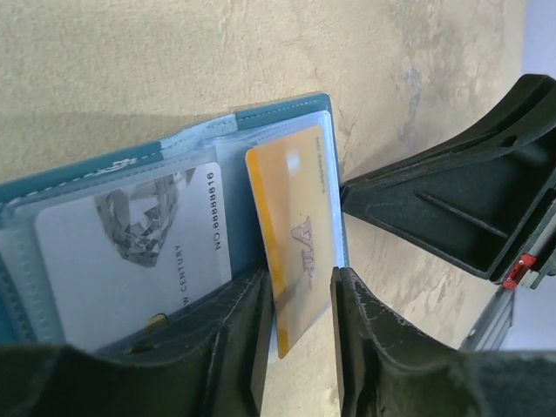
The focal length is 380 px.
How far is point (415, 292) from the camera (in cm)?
30.2
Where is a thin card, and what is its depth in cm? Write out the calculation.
Location: (133, 239)
Opposite edges: (51, 284), (226, 235)
Apparent span = √((226 - 51)² + (284 - 235)²) = 182 px
Actual span ≈ 5.1 cm
Depth = focal length × actual span / apparent span = 380 × 5.1 / 182 = 10.6 cm
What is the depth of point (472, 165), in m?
0.178
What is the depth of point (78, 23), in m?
0.096
